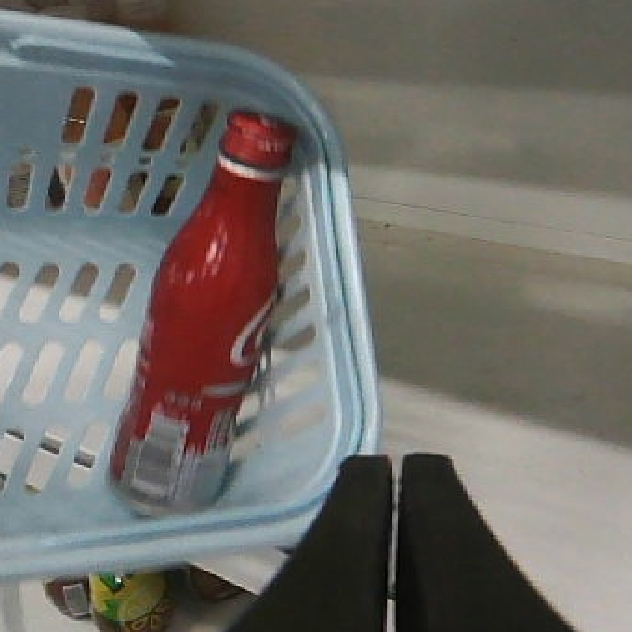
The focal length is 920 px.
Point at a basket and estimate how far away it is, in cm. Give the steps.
Pixel: (346, 311)
Edge pixels: (92, 25), (92, 573)
Size in pixels = 573 - 25 = 548 px
Real size: about 18.9 cm
Depth = focal length * real size / size in pixels = 920 * 18.9 / 548 = 31.7 cm
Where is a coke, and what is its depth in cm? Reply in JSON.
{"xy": [199, 331], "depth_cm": 38.8}
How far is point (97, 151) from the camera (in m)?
0.413
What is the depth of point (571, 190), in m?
0.683
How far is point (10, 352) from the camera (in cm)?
44.5
